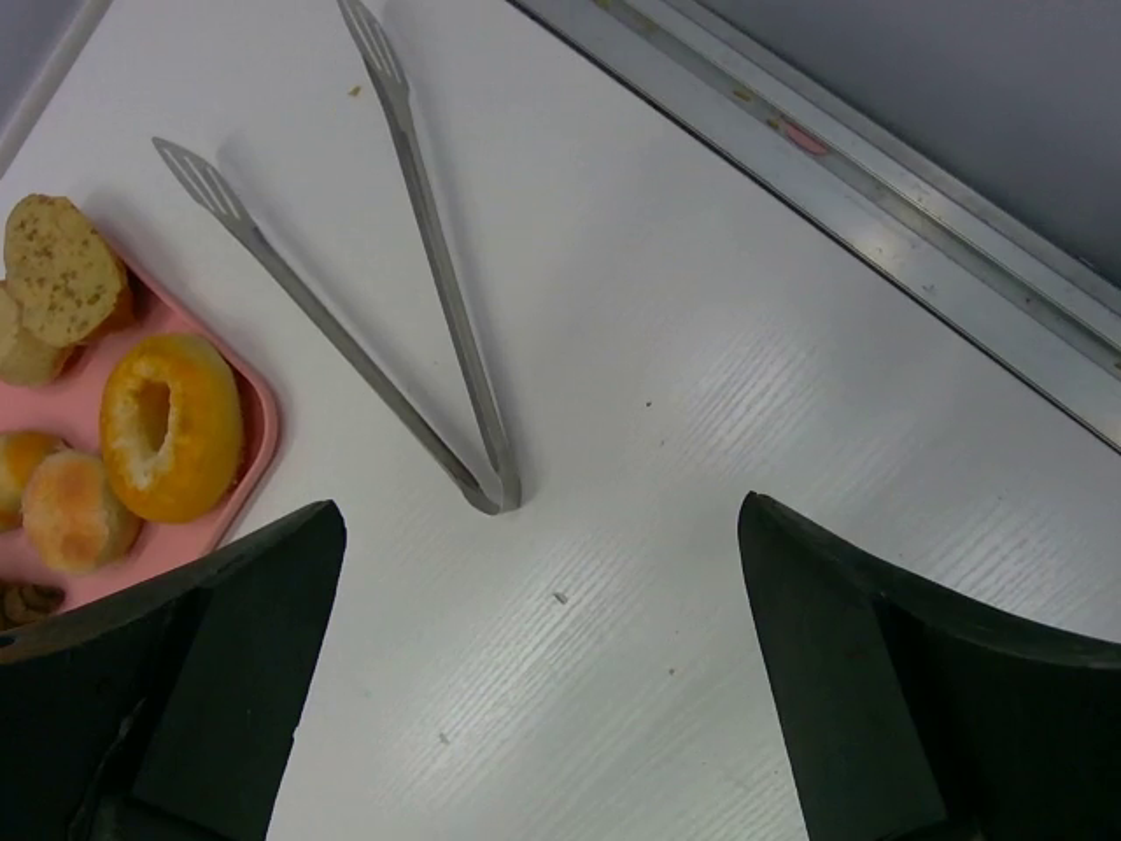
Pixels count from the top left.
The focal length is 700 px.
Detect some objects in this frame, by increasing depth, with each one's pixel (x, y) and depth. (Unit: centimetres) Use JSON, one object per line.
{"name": "golden bread roll", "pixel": [172, 421], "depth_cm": 33.8}
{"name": "golden bread roll", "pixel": [74, 519], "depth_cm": 35.9}
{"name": "bread slice", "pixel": [70, 286], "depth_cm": 37.1}
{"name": "bread slice", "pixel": [25, 361], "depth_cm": 38.4}
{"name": "golden bread roll", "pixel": [21, 452], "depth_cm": 38.9}
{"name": "metal tongs", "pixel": [202, 181], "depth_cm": 39.5}
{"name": "pink tray", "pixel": [69, 409], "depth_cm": 41.2}

